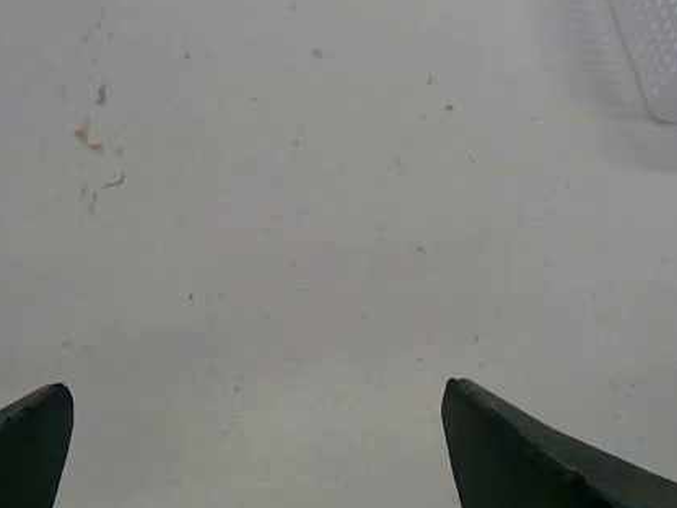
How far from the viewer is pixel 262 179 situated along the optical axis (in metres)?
0.428

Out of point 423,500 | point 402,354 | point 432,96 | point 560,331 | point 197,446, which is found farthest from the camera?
point 432,96

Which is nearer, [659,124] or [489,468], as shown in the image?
[489,468]

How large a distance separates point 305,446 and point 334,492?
0.100 feet

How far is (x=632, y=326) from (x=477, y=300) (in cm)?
11.9

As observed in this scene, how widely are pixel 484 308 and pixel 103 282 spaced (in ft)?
0.812

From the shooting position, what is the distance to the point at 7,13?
16.83 inches

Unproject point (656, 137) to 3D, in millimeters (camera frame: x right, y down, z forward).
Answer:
(260, -95, 542)

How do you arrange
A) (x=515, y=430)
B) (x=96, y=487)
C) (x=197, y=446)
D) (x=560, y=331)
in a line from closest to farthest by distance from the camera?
1. (x=515, y=430)
2. (x=96, y=487)
3. (x=197, y=446)
4. (x=560, y=331)

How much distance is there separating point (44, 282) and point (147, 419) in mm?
102

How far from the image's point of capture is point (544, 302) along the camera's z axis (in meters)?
0.449

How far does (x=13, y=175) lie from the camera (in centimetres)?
38.3

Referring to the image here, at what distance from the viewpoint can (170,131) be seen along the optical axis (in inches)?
16.71

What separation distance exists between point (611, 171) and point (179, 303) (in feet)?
1.148

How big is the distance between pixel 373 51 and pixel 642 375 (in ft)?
1.003

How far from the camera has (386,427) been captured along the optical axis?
1.257ft

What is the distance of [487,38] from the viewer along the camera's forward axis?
0.536 meters

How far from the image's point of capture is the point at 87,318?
36.0 cm

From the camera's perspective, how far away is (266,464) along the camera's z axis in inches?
13.98

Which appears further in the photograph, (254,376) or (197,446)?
(254,376)

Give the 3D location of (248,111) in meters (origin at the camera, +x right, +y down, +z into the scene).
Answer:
(-0.064, -0.099, 0.447)

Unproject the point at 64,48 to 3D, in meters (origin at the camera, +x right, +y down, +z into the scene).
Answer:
(-0.189, -0.141, 0.429)

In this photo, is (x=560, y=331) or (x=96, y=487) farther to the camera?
(x=560, y=331)
